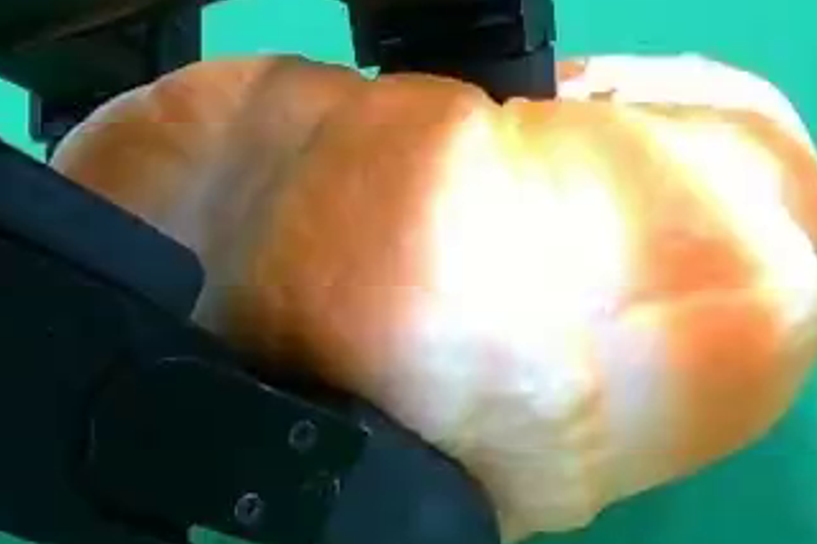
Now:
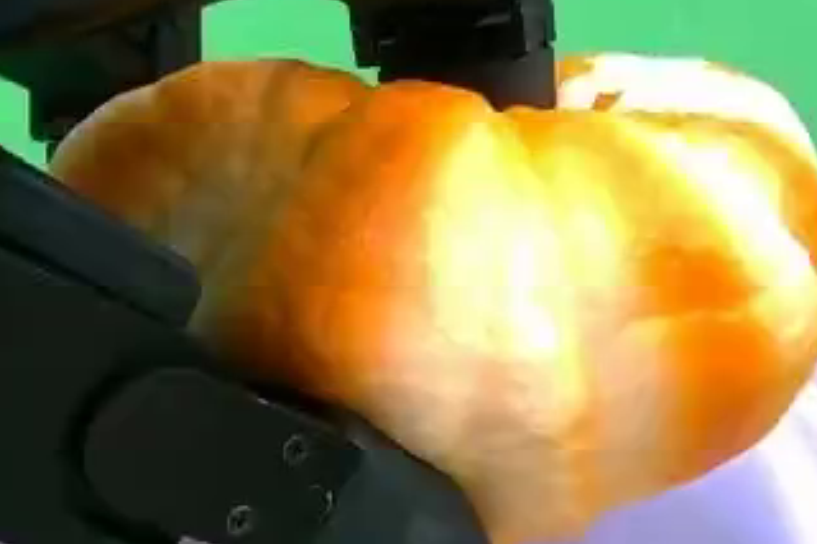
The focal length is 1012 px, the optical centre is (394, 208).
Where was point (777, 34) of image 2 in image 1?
out of view
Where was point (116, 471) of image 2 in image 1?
on the gripper
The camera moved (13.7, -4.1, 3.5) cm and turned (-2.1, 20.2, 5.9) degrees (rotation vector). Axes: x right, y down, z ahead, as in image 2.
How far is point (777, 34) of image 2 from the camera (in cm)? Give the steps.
Same point in image 1: out of view, so can't triangulate
Estimated depth ≈ 41.9 cm
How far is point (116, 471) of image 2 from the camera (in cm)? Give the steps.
Same point in image 1: it moves with the camera, so can't triangulate
Estimated depth ≈ 8.4 cm
